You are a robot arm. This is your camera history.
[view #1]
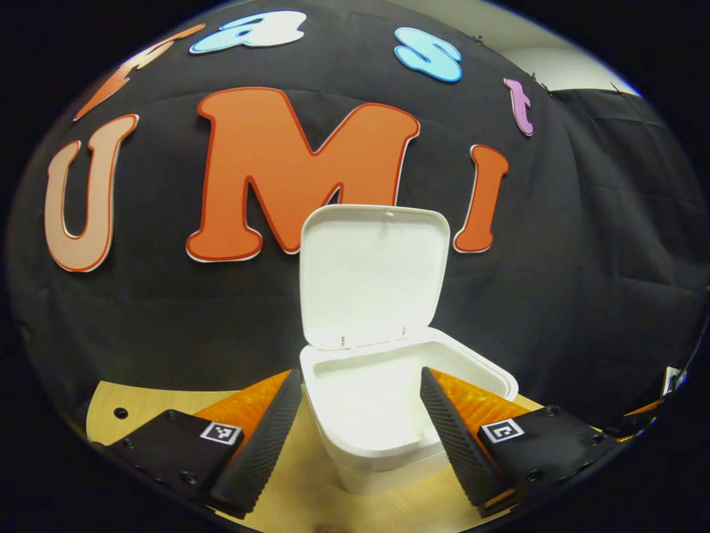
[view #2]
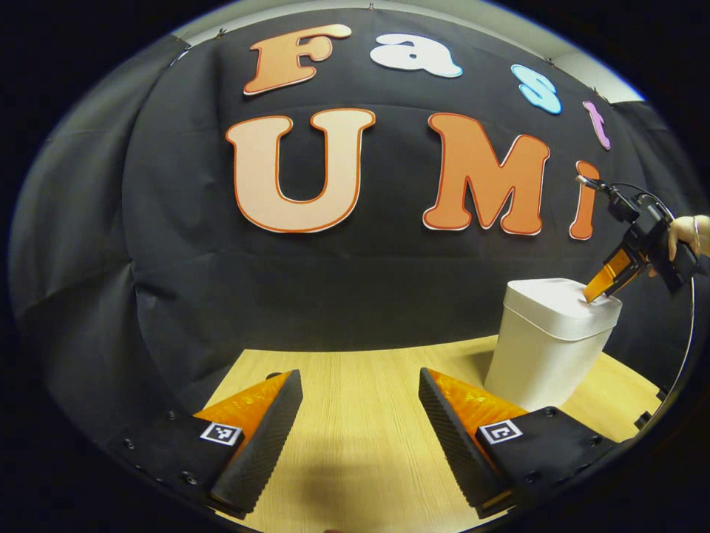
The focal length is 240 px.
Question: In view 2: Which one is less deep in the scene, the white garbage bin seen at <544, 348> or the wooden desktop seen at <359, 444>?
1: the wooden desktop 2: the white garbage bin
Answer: 2

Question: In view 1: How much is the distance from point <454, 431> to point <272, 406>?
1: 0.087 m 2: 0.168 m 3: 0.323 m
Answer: 1

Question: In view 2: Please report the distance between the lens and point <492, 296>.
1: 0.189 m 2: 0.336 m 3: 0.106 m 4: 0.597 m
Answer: 4

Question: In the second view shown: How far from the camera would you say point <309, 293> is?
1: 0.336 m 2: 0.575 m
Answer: 2

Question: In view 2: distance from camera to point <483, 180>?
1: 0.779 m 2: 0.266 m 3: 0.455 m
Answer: 3

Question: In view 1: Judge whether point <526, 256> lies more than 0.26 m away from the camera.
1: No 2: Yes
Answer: 2

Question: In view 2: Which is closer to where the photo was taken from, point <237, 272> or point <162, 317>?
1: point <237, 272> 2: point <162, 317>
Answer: 2

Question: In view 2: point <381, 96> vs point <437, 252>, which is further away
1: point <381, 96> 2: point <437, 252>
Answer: 2

